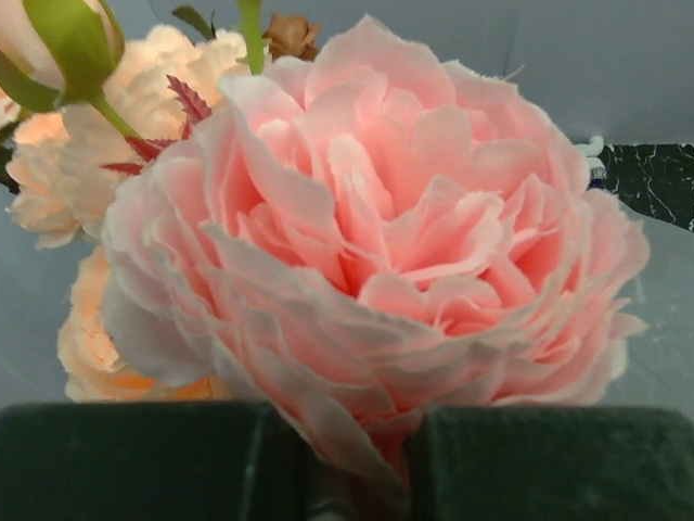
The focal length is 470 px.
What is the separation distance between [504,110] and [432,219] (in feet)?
0.103

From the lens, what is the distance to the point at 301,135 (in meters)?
0.084

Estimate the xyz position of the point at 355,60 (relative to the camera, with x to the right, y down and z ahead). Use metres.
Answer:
(0.002, -0.040, 0.093)

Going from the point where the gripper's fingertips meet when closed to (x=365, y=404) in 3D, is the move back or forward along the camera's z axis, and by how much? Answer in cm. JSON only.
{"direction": "back", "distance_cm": 7.6}

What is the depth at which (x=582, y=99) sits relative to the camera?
0.602 metres

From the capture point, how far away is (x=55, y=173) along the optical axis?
0.171 m

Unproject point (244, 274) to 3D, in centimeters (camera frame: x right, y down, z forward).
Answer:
(-1.5, 0.2, 7.1)

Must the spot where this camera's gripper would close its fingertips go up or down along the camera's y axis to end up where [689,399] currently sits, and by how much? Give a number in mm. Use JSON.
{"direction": "down", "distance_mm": 134}

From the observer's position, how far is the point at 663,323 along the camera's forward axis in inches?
20.97

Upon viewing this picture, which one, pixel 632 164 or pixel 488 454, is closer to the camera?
pixel 488 454

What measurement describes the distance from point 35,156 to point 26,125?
15mm

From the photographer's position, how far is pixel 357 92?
3.51 inches

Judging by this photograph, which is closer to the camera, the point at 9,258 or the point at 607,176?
the point at 9,258

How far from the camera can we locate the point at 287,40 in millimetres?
220

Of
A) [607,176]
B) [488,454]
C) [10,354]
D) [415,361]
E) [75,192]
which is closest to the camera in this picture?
[488,454]

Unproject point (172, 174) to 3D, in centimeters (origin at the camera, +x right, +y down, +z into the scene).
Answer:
(-3.0, -1.5, 8.4)

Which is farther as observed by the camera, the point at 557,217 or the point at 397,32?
the point at 397,32

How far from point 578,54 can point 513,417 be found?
63.3 cm

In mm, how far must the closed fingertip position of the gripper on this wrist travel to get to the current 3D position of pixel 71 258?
363

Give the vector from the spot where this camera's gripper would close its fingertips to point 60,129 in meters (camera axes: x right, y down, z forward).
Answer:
(-0.108, -0.067, 0.025)

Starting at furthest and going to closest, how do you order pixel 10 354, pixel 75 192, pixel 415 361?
pixel 10 354 > pixel 75 192 > pixel 415 361

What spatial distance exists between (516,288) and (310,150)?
0.042 meters

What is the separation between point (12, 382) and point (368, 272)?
38.9cm

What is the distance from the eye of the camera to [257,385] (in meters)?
0.074

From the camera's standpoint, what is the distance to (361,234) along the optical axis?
7.8 centimetres

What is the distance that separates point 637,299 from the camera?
0.551 metres

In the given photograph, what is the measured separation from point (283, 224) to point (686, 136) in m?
0.775
